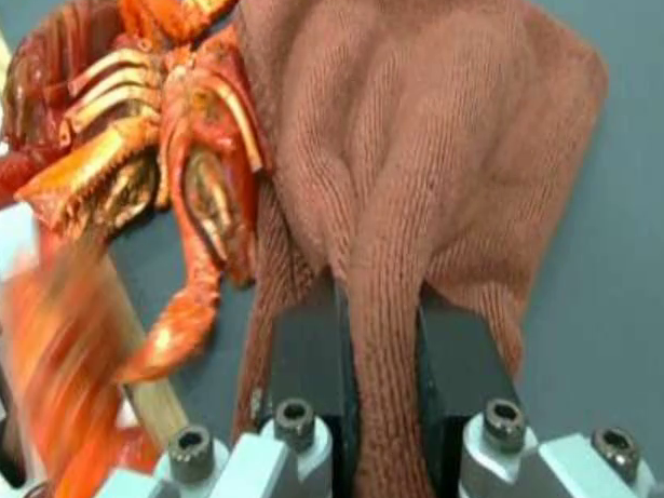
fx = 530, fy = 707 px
- more remote of the spot at pixel x=639, y=377 and the spot at pixel x=578, y=481: The spot at pixel x=639, y=377.
- the spot at pixel x=290, y=346 camera range: 102 mm.
- sensor-to-spot at pixel x=405, y=57 distance: 168 mm.
- distance from the spot at pixel x=405, y=57 to the spot at pixel x=482, y=350: 89 mm.
- closer one (the spot at pixel x=482, y=350, the spot at pixel x=152, y=169): The spot at pixel x=482, y=350.
- camera range to the spot at pixel x=58, y=26: 180 mm.
